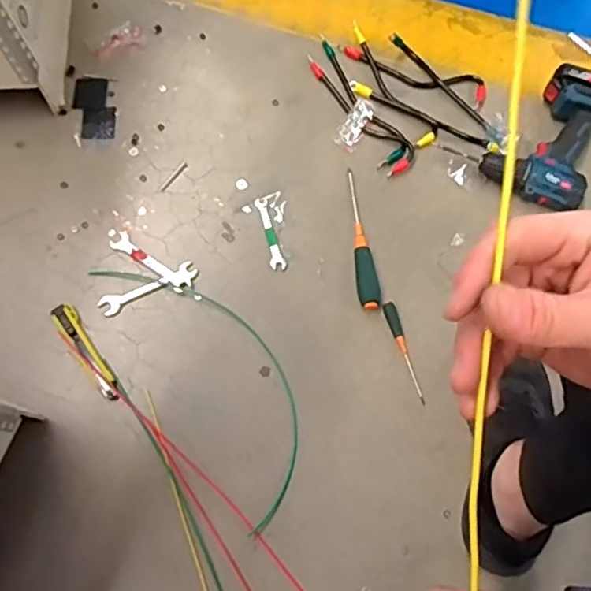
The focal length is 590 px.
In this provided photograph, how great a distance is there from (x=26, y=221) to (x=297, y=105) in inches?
18.11

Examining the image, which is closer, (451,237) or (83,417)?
(83,417)

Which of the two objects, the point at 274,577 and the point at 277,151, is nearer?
the point at 274,577

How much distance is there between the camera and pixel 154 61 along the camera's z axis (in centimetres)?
98.2

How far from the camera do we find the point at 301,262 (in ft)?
2.880

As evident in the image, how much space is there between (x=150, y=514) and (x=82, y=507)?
89 mm

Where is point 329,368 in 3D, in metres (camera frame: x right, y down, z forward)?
(0.048, 0.102, 0.829)

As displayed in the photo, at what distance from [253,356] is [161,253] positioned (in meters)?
0.210

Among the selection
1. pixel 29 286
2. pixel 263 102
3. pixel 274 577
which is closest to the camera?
pixel 274 577

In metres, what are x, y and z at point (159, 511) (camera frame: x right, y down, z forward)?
(-0.179, 0.285, 0.781)

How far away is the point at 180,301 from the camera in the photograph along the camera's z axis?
0.864 m

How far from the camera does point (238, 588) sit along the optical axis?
0.752 metres

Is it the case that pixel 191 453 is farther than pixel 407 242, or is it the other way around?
pixel 407 242

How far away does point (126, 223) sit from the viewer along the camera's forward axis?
90.3cm

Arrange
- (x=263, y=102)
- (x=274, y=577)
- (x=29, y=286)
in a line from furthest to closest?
(x=263, y=102) > (x=29, y=286) > (x=274, y=577)

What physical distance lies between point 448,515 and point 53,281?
64.2 cm

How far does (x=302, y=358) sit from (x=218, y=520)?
9.48 inches

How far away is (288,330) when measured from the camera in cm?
84.4

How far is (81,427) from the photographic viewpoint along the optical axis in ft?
2.634

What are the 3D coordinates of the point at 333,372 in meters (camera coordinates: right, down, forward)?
(0.053, 0.107, 0.827)

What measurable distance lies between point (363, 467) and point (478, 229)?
383 millimetres

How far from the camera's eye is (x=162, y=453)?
80.1cm

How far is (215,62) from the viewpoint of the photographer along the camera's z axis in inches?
38.75
